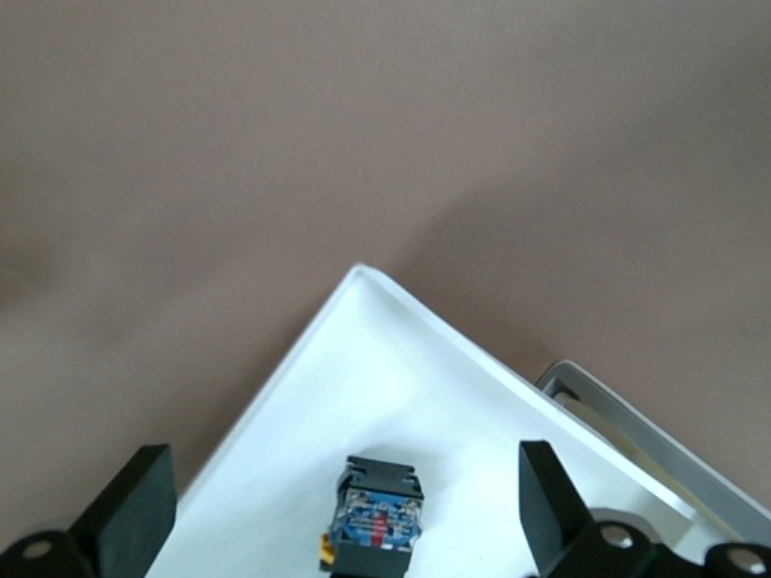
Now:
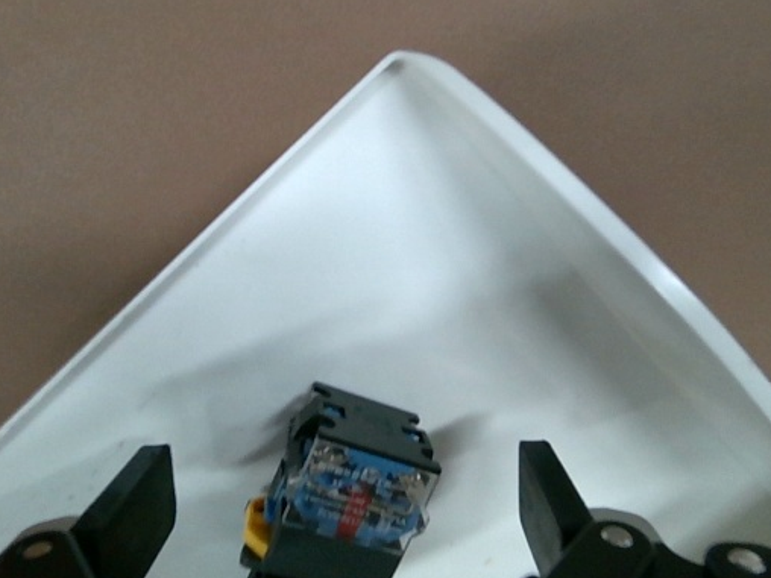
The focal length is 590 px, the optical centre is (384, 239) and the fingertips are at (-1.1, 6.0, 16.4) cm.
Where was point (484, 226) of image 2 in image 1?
[432, 352]
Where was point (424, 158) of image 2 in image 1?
[386, 317]
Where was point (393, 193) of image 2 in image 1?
[372, 339]
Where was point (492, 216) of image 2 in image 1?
[434, 346]
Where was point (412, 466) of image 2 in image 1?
[408, 497]
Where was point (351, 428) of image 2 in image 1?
[370, 480]
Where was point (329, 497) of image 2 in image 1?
[362, 522]
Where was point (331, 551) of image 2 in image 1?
[370, 554]
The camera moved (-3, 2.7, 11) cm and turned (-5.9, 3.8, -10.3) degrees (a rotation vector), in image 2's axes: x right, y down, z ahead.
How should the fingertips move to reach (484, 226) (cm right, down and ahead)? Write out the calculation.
Match in image 1: (432, 352)
Lens distortion: small
With the camera's turn undone = (432, 352) rotated by (5.9, -3.8, 10.3) degrees = (377, 293)
Disparity in x = 377 - 484 = -107 px
Pixels from centre = 377 - 384 = -7 px
Depth = (focal length × move right - pixels from centre × move ahead) / disparity = (590 × (-3) - (-7) × 11) / (-107) = (-1770 - (-77)) / (-107) = -1693 / (-107) = 15.8 cm
Right of the camera = (x - centre x) × depth / focal length = (484 - 384) × 15.8 / 590 = 2.7 cm
Down from the camera = (y - centre y) × depth / focal length = (226 - 239) × 15.8 / 590 = -0.3 cm
From the fingertips = (right, down, depth) - fingertips = (2.7, -0.3, 15.8) - (-1.1, 6.0, 16.4) = (3.8, -6.3, -0.6) cm
Between the fingers? no
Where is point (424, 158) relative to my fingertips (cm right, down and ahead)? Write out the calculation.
Match in image 1: (386, 317)
Lens distortion: small
With the camera's turn undone = (386, 317) rotated by (5.9, -3.8, 10.3) degrees = (339, 252)
Disparity in y = 252 - 158 = 94 px
Pixels from centre = 252 - 239 = 13 px
Depth = (focal length × move down - pixels from centre × move ahead) / disparity = (590 × 2.7 - 13 × 11) / 94 = (1593 - 143) / 94 = 1450 / 94 = 15.4 cm
Right of the camera = (x - centre x) × depth / focal length = (424 - 384) × 15.4 / 590 = 1.0 cm
Down from the camera = (y - centre y) × depth / focal length = (158 - 239) × 15.4 / 590 = -2.1 cm
From the fingertips = (right, down, depth) - fingertips = (1.0, -2.1, 15.4) - (-1.1, 6.0, 16.4) = (2.1, -8.1, -1.0) cm
Between the fingers? no
